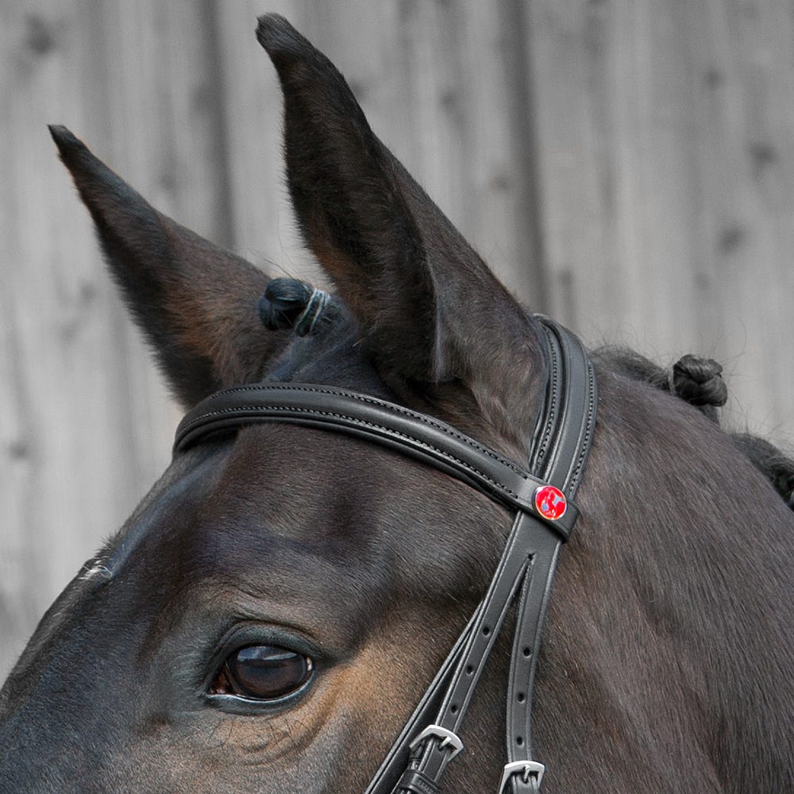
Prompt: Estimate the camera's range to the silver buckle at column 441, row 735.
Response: 27.1 in

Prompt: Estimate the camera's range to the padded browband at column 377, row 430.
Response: 28.9 in

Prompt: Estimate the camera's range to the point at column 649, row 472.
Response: 30.3 in

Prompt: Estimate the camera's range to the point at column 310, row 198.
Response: 28.4 in

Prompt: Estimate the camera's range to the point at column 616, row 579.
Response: 29.0 in

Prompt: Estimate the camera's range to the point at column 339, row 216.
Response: 28.3 in

